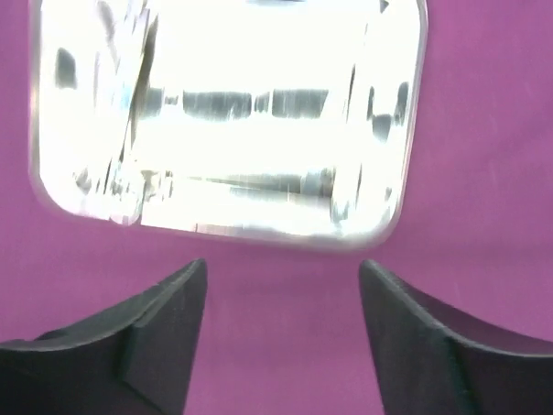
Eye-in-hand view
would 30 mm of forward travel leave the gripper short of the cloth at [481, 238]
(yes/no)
Yes

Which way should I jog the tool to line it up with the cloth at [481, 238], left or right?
right

